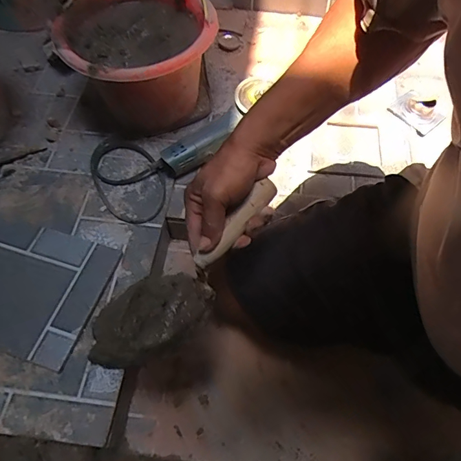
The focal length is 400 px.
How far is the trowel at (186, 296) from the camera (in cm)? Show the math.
Opposite edges: (92, 344), (275, 195)
True size ≈ 27.2 cm
Size in the image = √((275 - 92)² + (344 - 195)²) = 236 px
Depth = focal length × true size / size in the image = 400 × 27.2 / 236 = 46.1 cm
